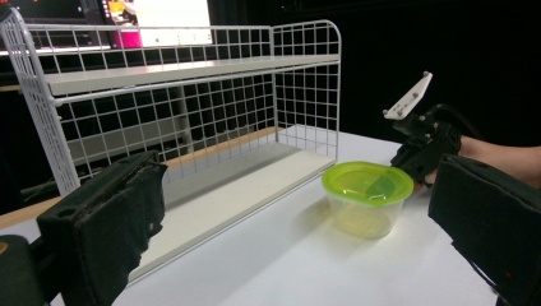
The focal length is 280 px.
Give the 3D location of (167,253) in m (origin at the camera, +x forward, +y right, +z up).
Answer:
(0.303, -0.113, -0.110)

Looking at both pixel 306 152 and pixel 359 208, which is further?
pixel 306 152

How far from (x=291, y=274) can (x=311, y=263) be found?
2.7 cm

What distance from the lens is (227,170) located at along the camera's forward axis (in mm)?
493

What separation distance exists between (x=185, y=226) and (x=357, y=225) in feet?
0.689

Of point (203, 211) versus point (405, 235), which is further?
point (203, 211)

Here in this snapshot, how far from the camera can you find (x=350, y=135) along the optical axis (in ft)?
2.265

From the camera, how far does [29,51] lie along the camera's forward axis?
18.6 cm

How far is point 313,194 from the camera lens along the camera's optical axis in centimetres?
43.2

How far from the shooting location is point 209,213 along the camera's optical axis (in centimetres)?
36.9

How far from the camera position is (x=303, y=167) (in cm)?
49.2

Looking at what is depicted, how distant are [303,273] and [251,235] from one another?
0.086 m

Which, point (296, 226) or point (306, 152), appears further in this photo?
point (306, 152)

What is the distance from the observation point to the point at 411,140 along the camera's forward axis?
37.5 cm

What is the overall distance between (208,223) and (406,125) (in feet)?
0.910

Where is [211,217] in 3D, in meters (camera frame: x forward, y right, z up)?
(0.361, -0.077, -0.083)

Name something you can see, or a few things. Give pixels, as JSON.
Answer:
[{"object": "white wire rack", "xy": [177, 128]}, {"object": "lime-green lid", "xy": [366, 196]}]

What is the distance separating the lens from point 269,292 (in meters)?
0.264
